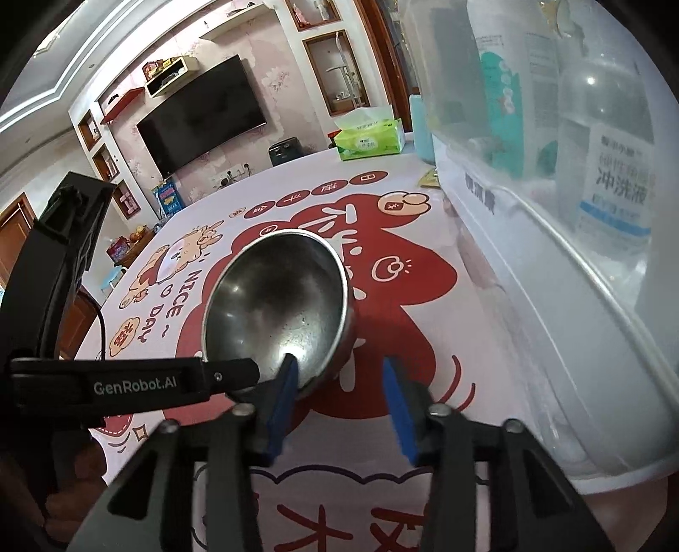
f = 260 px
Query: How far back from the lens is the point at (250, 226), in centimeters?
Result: The point at (250, 226) sits about 40.1cm away.
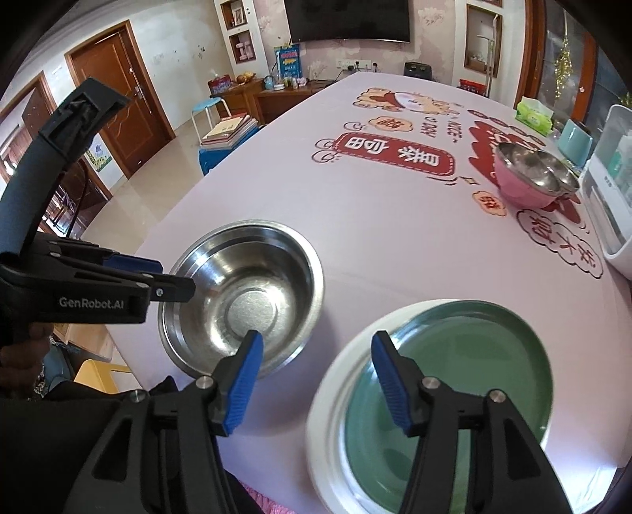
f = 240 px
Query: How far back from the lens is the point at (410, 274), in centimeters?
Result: The point at (410, 274) sits about 23.4cm away.
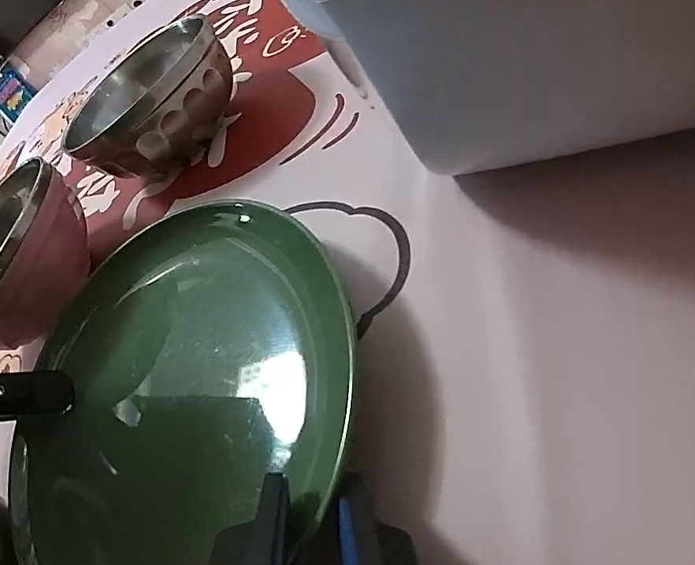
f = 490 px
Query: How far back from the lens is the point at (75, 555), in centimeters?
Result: The point at (75, 555) sits about 14.2cm away.
